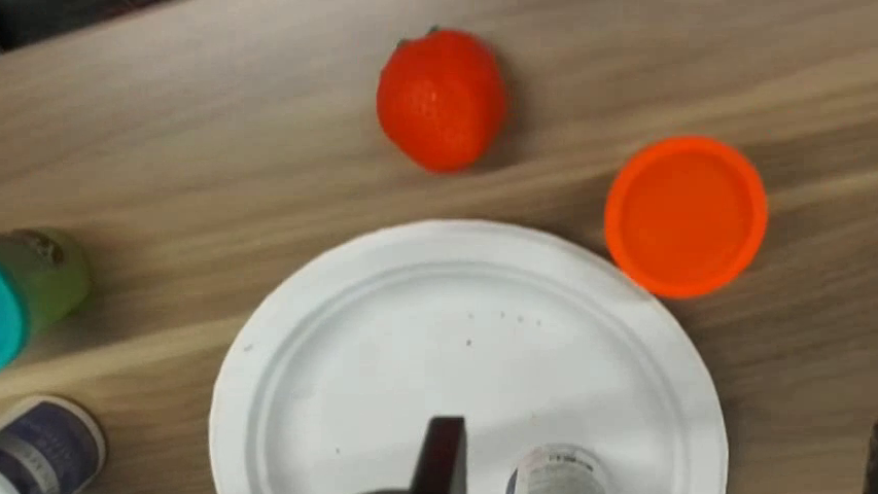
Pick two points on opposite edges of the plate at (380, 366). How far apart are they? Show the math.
True span ≈ 20.8 cm
Edges: (234, 342), (729, 459)
Apparent span = √((729 − 234)² + (459 − 342)²) = 509 px
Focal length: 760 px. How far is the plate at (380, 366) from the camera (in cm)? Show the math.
Depth = focal length × true span / apparent span = 760 × 20.8 / 509 = 31.1 cm
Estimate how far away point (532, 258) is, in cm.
28.4
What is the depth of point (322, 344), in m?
0.315
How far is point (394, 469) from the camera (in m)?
0.344
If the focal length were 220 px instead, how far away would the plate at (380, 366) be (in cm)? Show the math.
Depth = focal length × true span / apparent span = 220 × 20.8 / 509 = 9.0 cm
